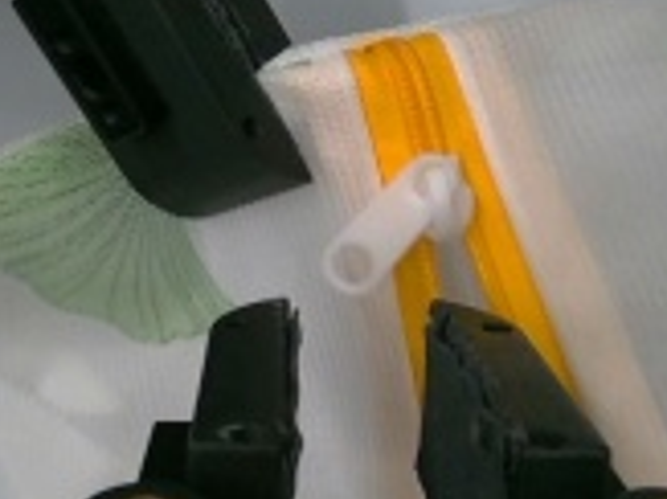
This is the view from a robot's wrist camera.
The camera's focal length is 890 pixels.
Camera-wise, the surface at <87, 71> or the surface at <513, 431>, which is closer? It's the surface at <513, 431>.
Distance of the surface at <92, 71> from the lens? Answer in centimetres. The depth is 11.6 cm.
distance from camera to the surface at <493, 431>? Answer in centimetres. It's about 7.7 cm away.
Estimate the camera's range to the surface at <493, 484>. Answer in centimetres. Approximately 7.4 cm.
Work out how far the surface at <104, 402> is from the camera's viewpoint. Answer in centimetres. The depth is 16.8 cm.
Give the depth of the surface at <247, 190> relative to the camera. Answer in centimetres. Around 12.2 cm.
